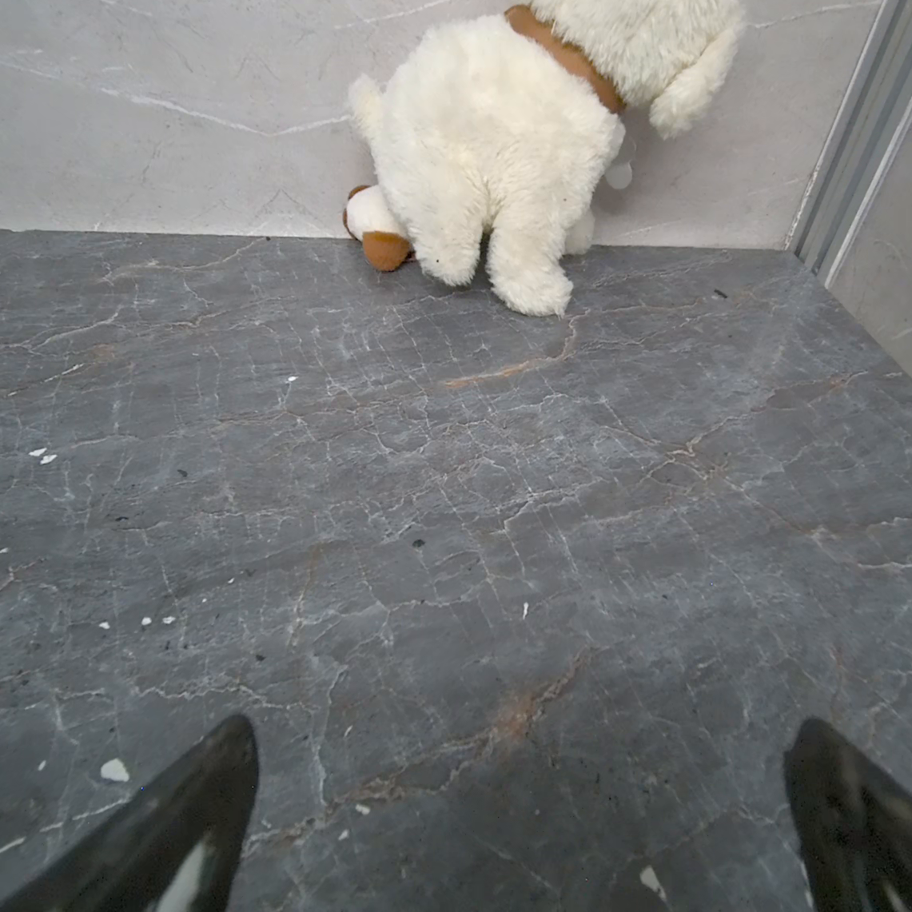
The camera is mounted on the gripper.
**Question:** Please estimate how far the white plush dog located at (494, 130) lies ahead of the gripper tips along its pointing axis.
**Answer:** 0.266 m

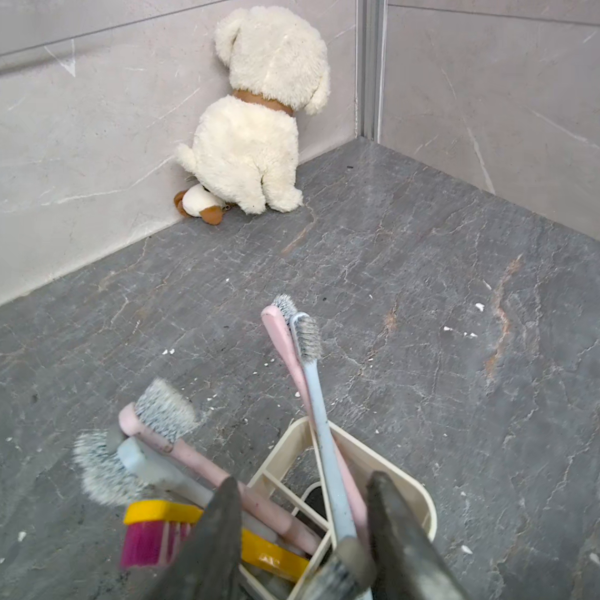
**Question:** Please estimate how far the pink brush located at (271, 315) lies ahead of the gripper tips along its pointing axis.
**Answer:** 0.077 m

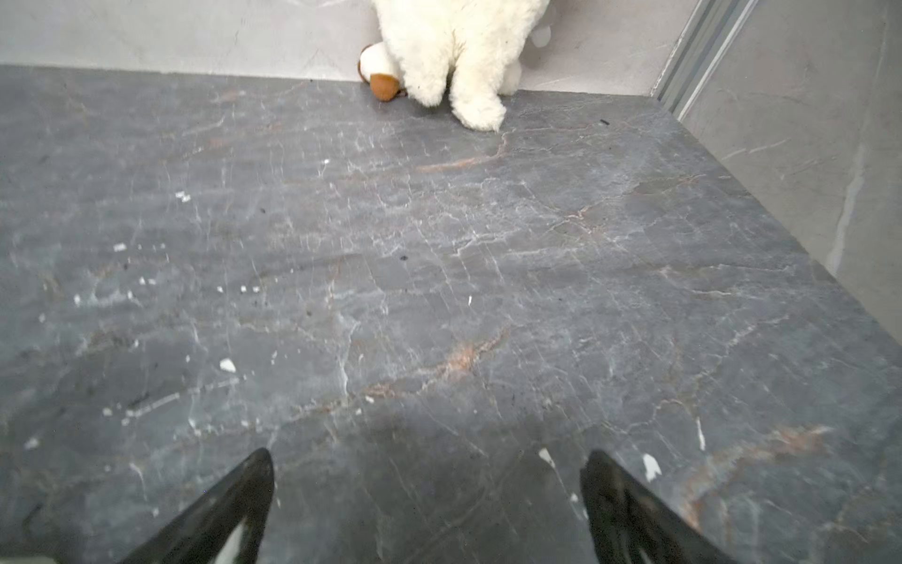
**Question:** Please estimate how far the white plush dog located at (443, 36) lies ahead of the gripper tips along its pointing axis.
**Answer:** 0.257 m

